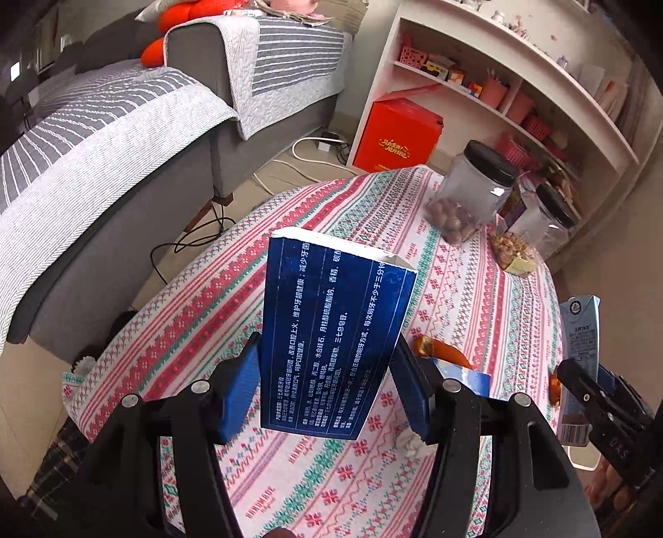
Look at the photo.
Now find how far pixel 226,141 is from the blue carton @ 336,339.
60.4 centimetres
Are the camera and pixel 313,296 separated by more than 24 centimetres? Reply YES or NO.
NO
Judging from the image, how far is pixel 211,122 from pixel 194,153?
13.0 centimetres
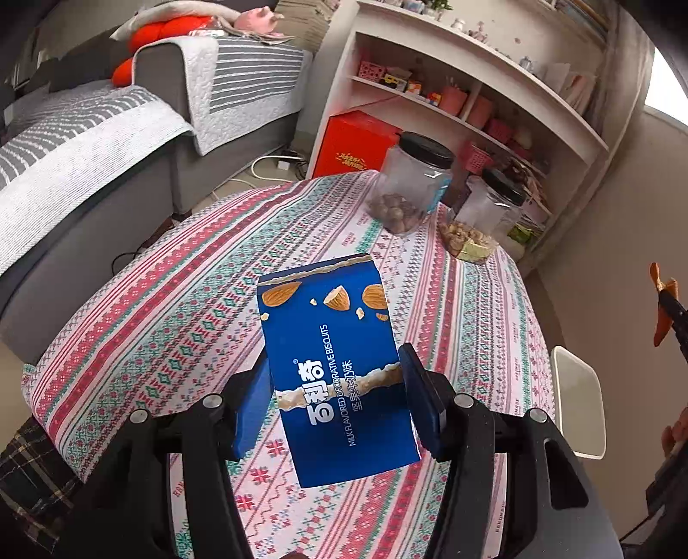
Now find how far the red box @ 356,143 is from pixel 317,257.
71.5 centimetres
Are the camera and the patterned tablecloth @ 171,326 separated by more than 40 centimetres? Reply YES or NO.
NO
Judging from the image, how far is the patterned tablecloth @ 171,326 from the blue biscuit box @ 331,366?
21.1 centimetres
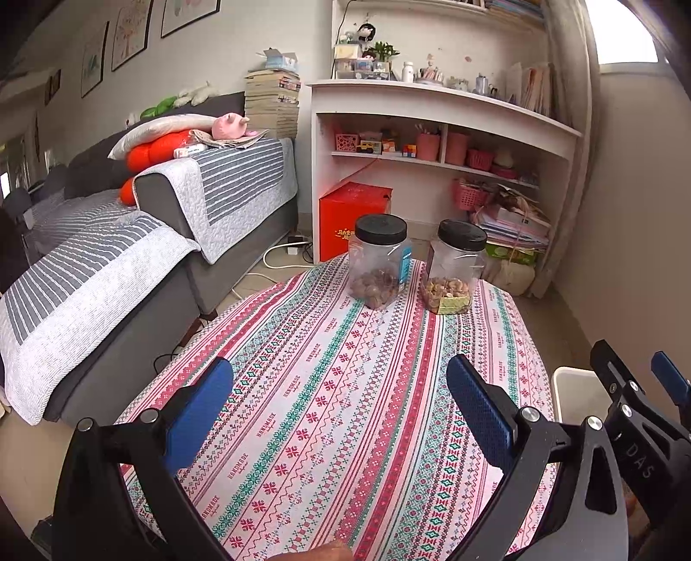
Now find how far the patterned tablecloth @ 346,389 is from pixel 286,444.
11.9 centimetres
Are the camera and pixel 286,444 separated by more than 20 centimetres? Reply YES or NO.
YES
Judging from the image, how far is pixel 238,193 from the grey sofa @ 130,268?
47.7 centimetres
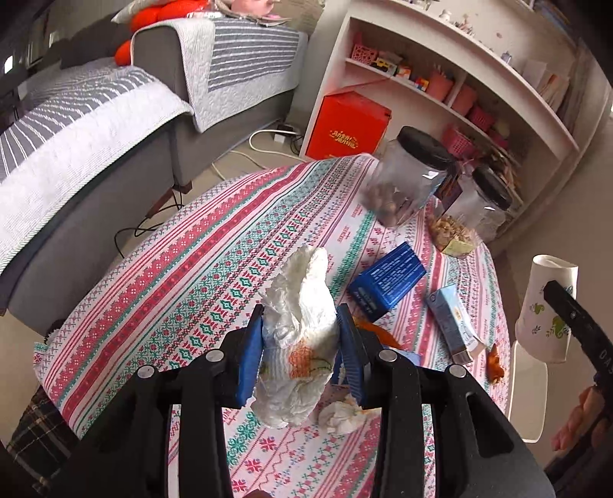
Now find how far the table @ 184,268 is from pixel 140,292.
6.3 centimetres
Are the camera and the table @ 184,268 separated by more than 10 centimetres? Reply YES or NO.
YES
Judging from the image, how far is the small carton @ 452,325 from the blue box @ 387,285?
12.6 centimetres
